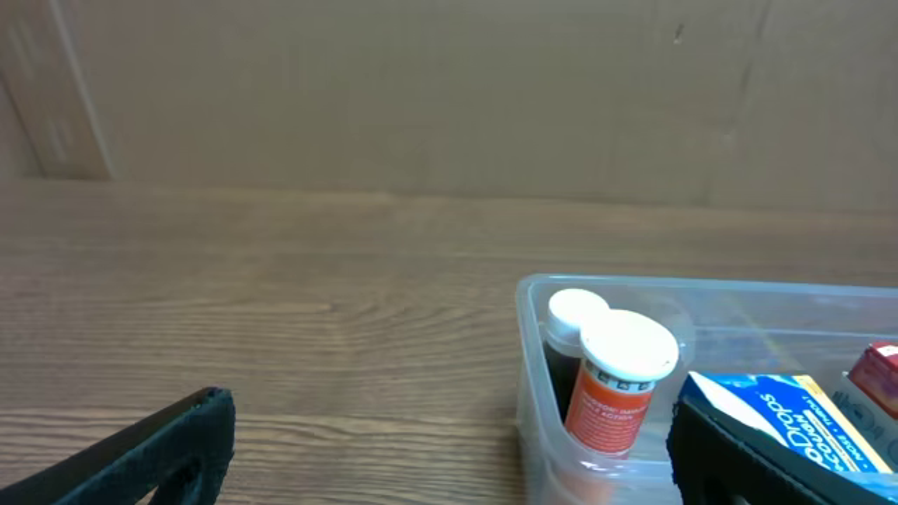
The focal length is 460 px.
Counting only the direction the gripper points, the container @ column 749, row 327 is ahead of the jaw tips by 16.3 centimeters.
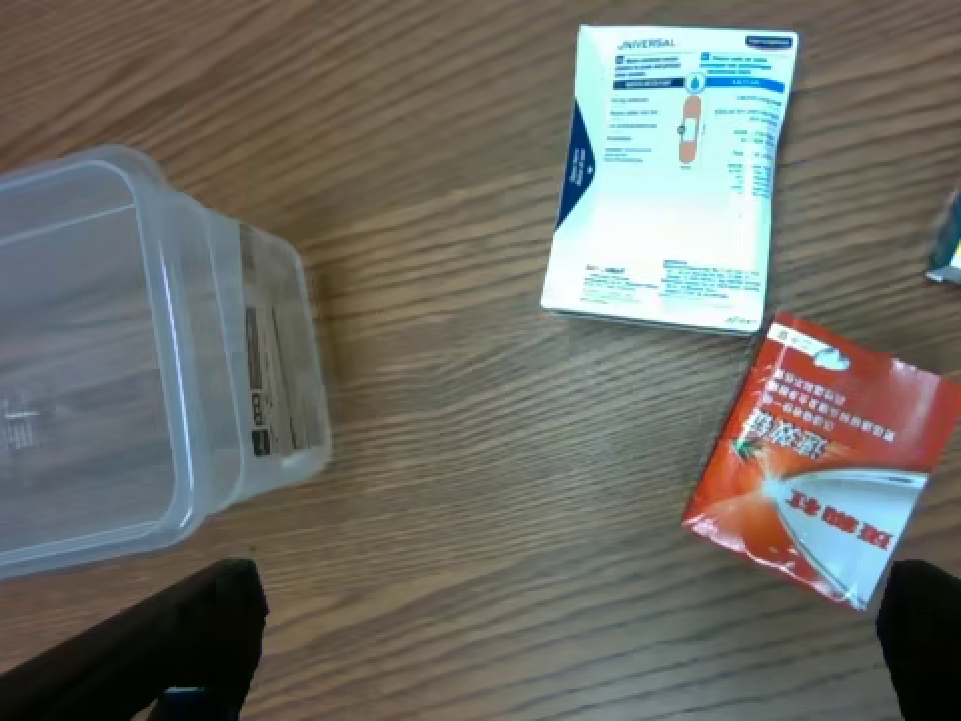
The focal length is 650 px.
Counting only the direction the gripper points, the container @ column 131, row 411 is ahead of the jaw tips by 21.2 centimeters.
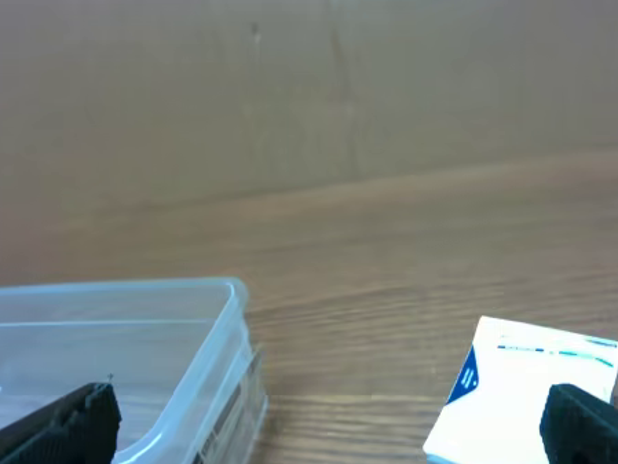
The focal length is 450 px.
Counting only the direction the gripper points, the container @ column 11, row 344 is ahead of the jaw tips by 24.0 centimeters.
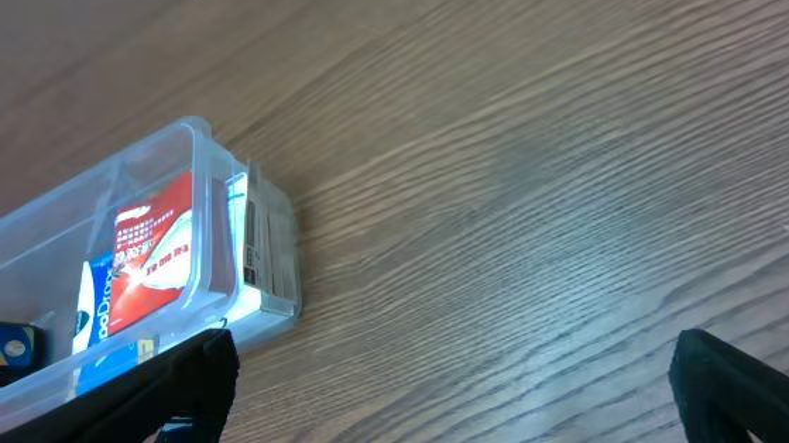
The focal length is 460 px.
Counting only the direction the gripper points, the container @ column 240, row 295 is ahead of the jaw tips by 14.5 centimeters.
